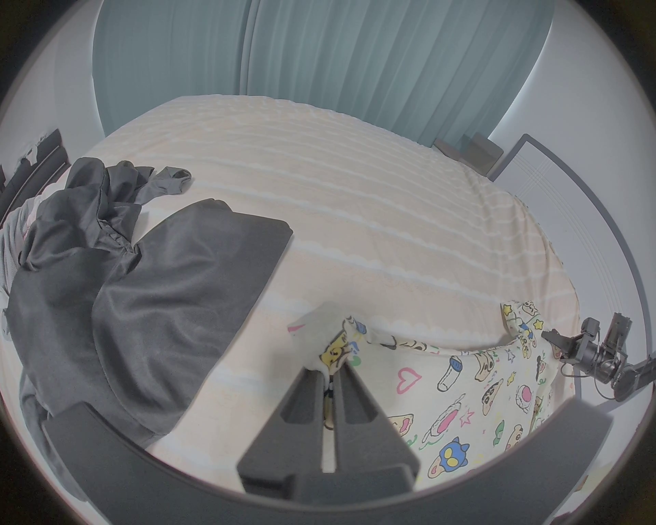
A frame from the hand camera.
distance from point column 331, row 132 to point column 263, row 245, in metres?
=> about 0.512 m
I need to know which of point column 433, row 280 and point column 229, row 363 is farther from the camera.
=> point column 433, row 280
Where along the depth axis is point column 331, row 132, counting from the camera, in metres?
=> about 0.483 m
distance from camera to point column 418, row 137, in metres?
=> about 1.037 m
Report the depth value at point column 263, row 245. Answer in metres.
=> about 0.166 m
